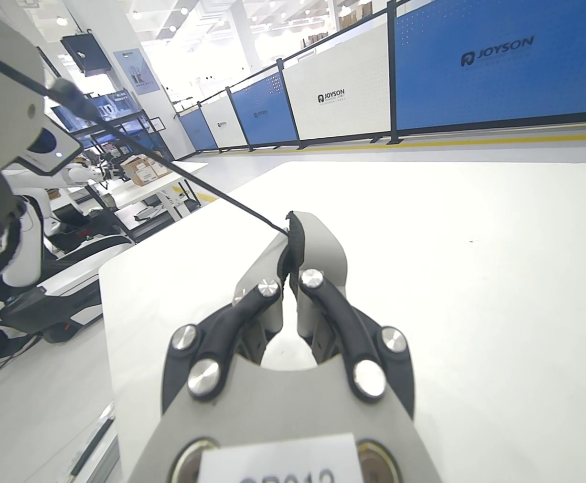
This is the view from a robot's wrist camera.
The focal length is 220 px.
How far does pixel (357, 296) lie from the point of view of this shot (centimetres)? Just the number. 23.1
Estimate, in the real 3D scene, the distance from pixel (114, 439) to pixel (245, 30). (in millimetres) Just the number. 5443
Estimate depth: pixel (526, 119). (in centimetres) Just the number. 106.4
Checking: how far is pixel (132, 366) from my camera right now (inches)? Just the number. 10.2
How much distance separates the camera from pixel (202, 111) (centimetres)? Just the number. 322.9
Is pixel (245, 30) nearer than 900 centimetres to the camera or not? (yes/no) Yes
